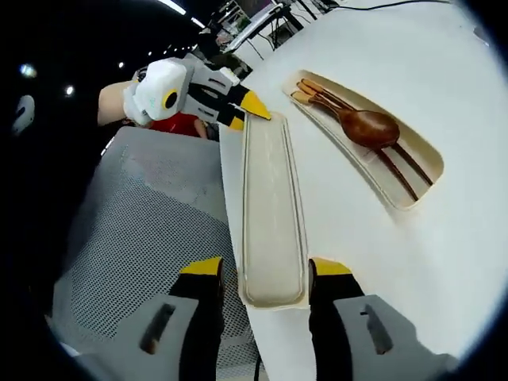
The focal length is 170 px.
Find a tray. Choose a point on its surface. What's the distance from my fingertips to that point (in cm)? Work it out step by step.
Where the fingertips would meet: pixel (276, 254), depth ≈ 12.8 cm
Tray: pixel (274, 267), depth ≈ 11.7 cm
Ahead = object depth - fingertip depth = 11.7 - 12.8 = -1.1 cm
Right of the fingertips ≈ -0.2 cm
Down from the fingertips ≈ 0.7 cm
Straight-line distance = √(ahead² + right² + down²) = √((-1.1)² + (-0.2)² + 0.7²) = 1.3 cm
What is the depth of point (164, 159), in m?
0.28
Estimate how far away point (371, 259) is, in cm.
9.6
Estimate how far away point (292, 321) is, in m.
0.12
